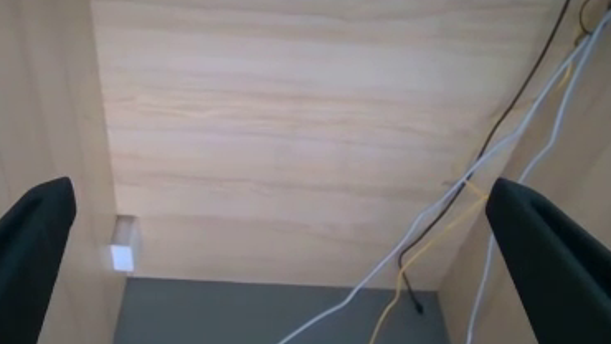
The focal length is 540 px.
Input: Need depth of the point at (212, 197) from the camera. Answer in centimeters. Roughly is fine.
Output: 112 centimeters.
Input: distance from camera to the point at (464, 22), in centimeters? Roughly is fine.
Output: 92 centimeters.
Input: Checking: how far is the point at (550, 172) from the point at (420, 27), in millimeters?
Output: 335 millimeters.
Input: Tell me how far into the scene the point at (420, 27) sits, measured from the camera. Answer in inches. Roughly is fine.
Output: 36 inches.
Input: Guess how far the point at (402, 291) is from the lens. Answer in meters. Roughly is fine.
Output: 1.35 meters.
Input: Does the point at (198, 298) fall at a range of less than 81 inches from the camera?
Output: Yep.
